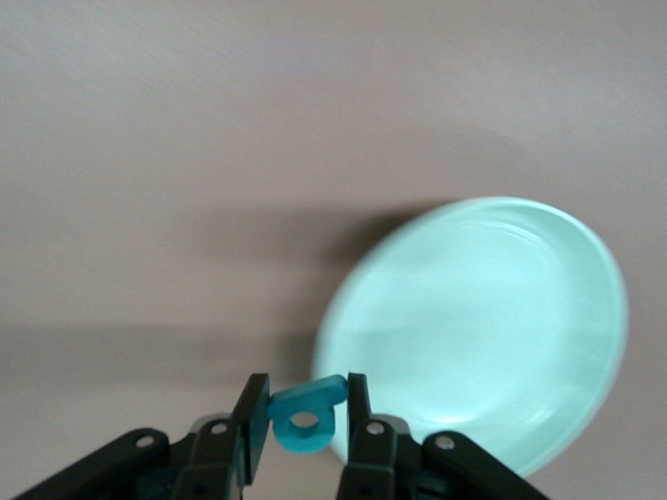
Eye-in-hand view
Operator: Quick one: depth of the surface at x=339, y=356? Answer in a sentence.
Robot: The surface at x=339, y=356 lies at roughly 235 mm from the camera.
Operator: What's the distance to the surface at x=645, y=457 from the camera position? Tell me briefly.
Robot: The camera depth at the surface at x=645, y=457 is 327 mm.
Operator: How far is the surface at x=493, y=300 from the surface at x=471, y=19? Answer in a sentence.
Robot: The segment joining the surface at x=493, y=300 and the surface at x=471, y=19 has a length of 163 mm.
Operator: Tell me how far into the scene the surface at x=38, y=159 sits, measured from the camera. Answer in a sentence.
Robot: The distance between the lens and the surface at x=38, y=159 is 193 mm.
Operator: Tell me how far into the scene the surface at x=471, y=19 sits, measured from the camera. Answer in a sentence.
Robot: The surface at x=471, y=19 appears at a camera distance of 214 mm.
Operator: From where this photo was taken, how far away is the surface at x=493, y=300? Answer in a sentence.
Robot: The surface at x=493, y=300 has a depth from the camera of 256 mm.
